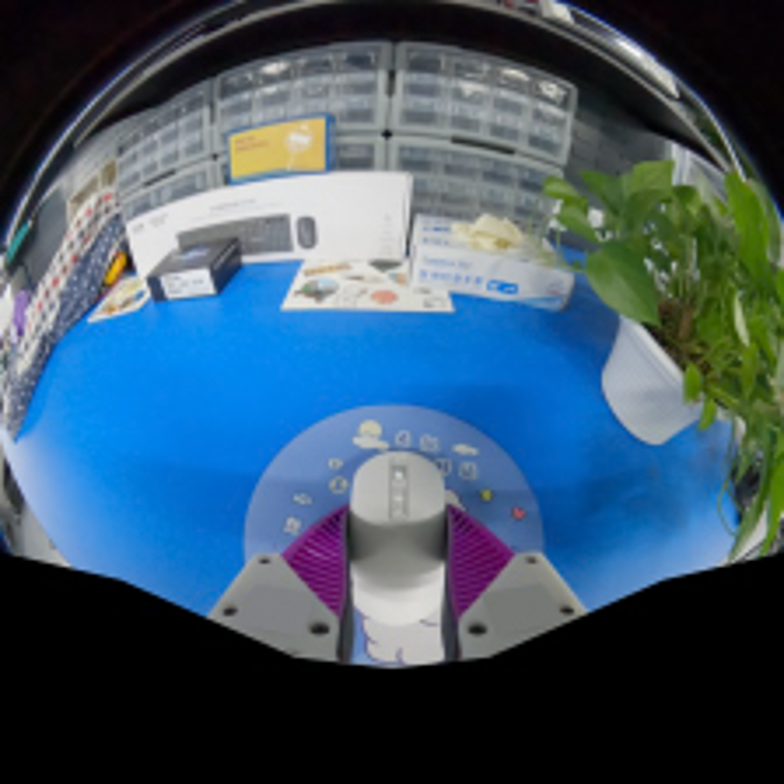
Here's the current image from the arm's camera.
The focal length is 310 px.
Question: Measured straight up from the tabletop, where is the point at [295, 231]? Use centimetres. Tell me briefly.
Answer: Its height is 5.2 centimetres.

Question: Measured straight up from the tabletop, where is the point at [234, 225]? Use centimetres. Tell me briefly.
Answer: Its height is 7.4 centimetres.

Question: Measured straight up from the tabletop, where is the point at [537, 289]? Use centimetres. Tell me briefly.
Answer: It's 3.0 centimetres up.

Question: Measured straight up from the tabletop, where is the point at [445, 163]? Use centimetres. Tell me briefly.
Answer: It's 15.1 centimetres up.

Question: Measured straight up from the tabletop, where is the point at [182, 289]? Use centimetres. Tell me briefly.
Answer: It's 1.9 centimetres up.

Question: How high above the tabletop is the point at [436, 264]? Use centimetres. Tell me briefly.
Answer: It's 4.0 centimetres up.

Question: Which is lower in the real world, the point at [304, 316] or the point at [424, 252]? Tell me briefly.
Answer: It's the point at [304, 316].

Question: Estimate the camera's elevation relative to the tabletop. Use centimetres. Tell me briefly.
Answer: The camera is at 21.4 centimetres.

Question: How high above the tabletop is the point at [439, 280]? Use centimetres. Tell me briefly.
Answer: Its height is 1.9 centimetres.

